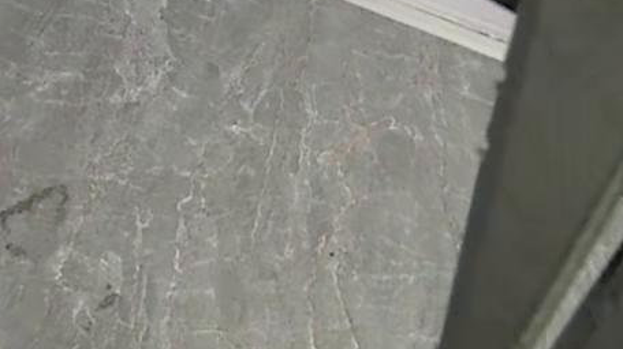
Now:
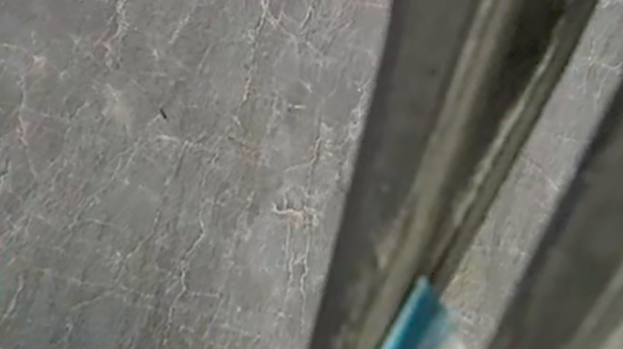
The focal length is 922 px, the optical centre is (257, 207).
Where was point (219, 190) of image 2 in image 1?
out of view
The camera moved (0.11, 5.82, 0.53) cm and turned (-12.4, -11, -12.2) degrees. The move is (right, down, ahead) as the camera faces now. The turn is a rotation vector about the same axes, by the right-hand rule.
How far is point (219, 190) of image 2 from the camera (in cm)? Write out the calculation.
Match in image 1: out of view, so can't triangulate
Depth by eye ≈ 45.1 cm
